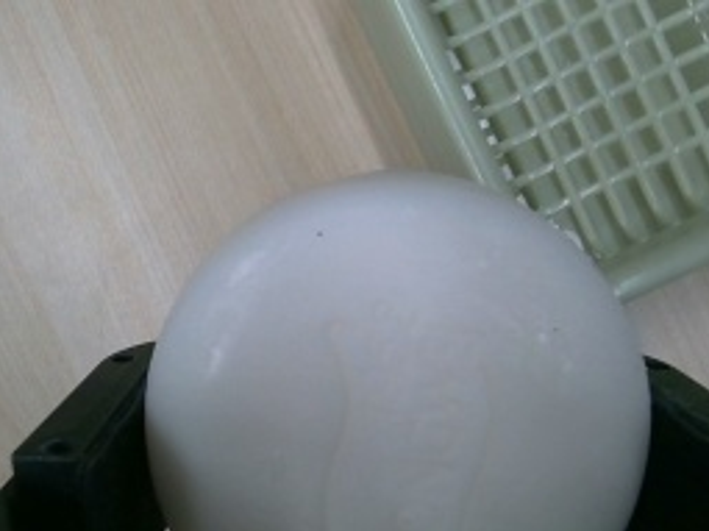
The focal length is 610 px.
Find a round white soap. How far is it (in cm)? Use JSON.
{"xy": [398, 418], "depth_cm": 6.6}
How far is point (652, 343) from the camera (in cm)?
16.9
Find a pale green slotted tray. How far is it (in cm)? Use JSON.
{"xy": [660, 118], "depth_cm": 15.5}
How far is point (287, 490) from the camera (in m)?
0.069
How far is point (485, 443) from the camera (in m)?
0.067
